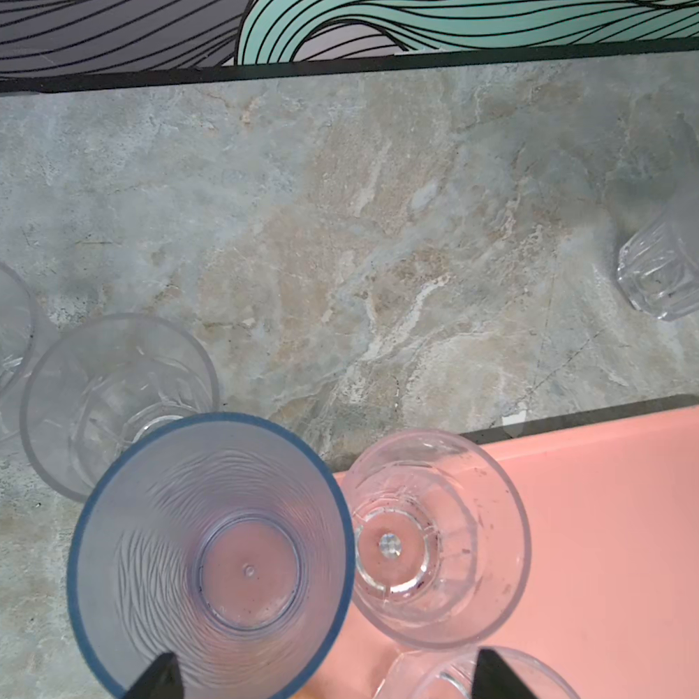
Q1. Along the gripper's pointing direction, would the tray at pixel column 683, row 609 lie beyond a 19 cm advance?
A1. no

Q2. Do you need to move left to be aligned with the tray?
A2. no

